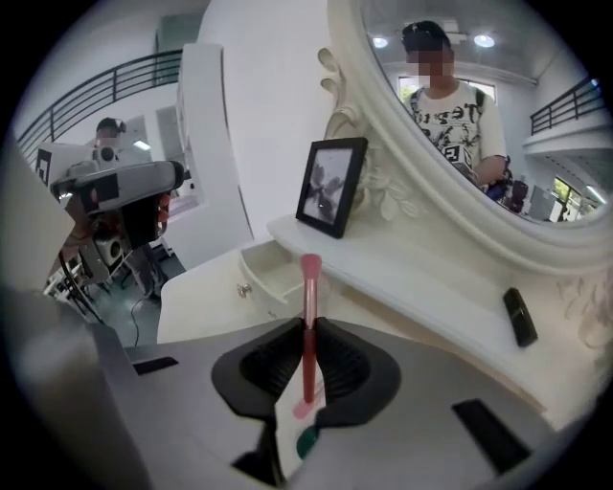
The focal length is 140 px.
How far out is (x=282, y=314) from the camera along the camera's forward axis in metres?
0.17

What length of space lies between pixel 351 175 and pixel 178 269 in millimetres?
2027

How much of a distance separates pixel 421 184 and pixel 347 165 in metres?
0.11

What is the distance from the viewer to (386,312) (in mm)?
211

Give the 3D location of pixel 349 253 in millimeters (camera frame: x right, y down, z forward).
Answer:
(57, 11, 201)

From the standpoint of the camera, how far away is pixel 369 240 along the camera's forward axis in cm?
22.4

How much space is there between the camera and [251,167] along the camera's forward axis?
68.0 cm

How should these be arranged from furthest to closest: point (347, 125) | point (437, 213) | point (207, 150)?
point (207, 150)
point (347, 125)
point (437, 213)

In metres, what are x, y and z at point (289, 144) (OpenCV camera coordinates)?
(-0.058, -0.312, 0.390)

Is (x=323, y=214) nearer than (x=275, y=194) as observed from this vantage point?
Yes

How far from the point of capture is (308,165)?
0.847 ft

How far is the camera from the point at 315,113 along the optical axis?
273mm

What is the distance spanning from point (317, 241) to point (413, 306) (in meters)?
0.16

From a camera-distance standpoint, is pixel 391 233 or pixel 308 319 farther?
pixel 391 233

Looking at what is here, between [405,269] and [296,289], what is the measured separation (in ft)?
0.47

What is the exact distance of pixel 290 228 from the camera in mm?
273

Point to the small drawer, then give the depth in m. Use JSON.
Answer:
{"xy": [271, 271], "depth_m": 0.303}

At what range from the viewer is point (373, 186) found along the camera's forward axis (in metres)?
0.22

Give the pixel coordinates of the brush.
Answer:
[307,311]
